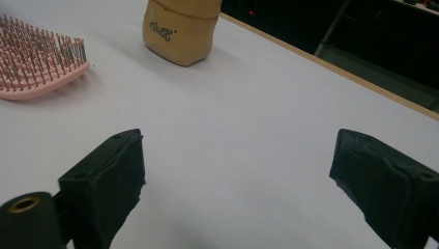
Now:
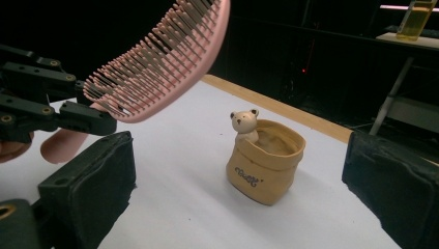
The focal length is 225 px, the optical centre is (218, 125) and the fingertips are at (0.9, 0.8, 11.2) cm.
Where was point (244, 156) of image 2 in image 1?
[158, 3]
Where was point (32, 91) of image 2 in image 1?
out of view
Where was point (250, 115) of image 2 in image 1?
out of view
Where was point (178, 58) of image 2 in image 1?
out of view
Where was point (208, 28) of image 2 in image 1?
out of view
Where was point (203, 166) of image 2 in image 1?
[119, 33]
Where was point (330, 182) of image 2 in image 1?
[251, 63]
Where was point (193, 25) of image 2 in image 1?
out of view
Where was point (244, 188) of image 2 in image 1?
[159, 47]
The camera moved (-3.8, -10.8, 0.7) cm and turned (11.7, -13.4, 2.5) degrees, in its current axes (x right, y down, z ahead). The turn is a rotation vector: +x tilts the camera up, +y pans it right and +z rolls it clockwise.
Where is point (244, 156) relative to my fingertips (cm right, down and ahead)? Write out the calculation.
In image 1: (158, 3)
Lens distortion: small
Corrected for the turn = (158, 3) rotated by (-11.7, 13.4, -2.5) degrees = (211, 62)
Shift in y = 62 - 156 = -94 px
Pixels from centre = 62 - 125 = -63 px
Depth = (focal length × move down - pixels from centre × move ahead) / shift = (225 × (-10.8) - (-63) × 0.7) / (-94) = (-2430 - (-44.1)) / (-94) = -2385.9 / (-94) = 25.4 cm
Right of the camera = (x - centre x) × depth / focal length = (244 - 218) × 25.4 / 225 = 2.9 cm
Down from the camera = (y - centre y) × depth / focal length = (156 - 125) × 25.4 / 225 = 3.5 cm
Offset = (right, down, depth) - fingertips = (2.9, 3.5, 25.4) - (0.9, 0.8, 11.2) = (2.0, 2.7, 14.2) cm
Would closing now pinch that exact spot? no
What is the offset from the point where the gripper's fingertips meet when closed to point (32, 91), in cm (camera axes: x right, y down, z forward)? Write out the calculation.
In image 1: out of view, so can't triangulate
Depth ≈ 19.2 cm
Right of the camera = (x - centre x) × depth / focal length = (32 - 218) × 19.2 / 225 = -15.9 cm
Down from the camera = (y - centre y) × depth / focal length = (91 - 125) × 19.2 / 225 = -2.9 cm
Offset = (right, down, depth) - fingertips = (-15.9, -2.9, 19.2) - (0.9, 0.8, 11.2) = (-16.8, -3.7, 8.0) cm
Would closing now pinch that exact spot? no
